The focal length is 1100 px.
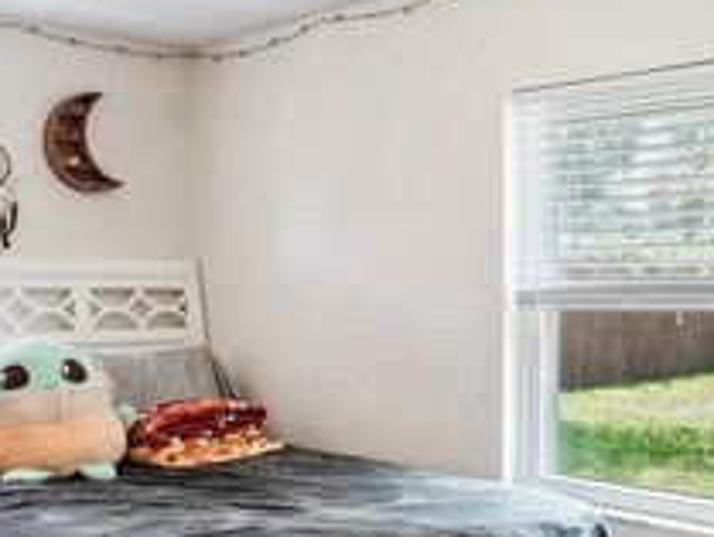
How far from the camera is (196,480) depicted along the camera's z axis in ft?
10.6

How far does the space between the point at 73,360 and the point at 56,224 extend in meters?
0.91

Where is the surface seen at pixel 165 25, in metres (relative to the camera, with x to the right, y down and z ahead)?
(-0.74, -0.93, 4.24)

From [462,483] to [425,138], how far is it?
3.81 ft

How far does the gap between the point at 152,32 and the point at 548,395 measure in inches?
85.0

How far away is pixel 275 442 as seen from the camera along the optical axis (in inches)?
153

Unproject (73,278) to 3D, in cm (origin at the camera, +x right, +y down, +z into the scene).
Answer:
(-108, 4, 416)

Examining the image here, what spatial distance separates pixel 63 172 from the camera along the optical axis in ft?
13.8

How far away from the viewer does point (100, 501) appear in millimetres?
2876

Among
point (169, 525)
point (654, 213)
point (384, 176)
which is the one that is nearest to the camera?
point (169, 525)

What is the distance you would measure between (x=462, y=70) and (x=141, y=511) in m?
1.71

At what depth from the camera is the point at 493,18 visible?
3434 millimetres

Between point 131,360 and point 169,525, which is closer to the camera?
point 169,525

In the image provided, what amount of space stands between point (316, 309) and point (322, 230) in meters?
0.29

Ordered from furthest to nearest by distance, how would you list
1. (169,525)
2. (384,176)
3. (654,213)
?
(384,176)
(654,213)
(169,525)

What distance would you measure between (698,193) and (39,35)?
2.53 meters

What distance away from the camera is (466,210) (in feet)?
11.5

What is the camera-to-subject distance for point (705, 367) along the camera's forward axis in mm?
3006

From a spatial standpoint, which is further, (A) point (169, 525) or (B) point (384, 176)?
(B) point (384, 176)

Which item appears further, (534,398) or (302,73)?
(302,73)

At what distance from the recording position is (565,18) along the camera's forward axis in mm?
3237

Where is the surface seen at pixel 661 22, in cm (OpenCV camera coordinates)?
(82, -66, 300)

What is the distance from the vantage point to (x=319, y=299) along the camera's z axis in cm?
403
